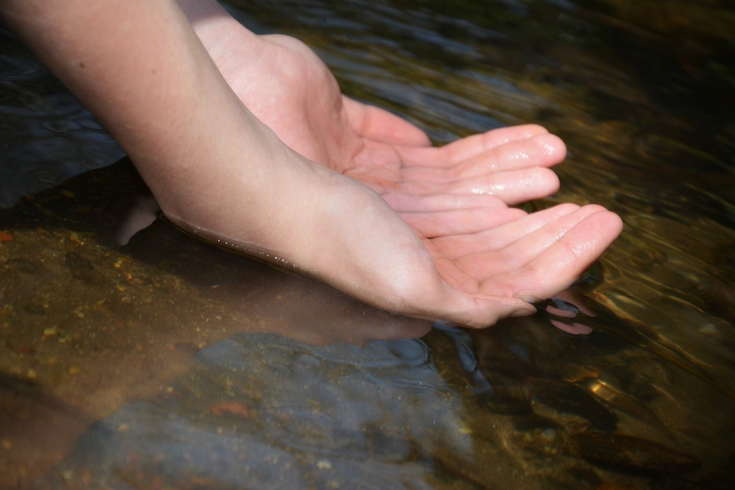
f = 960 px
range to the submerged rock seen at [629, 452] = 50.2 centimetres
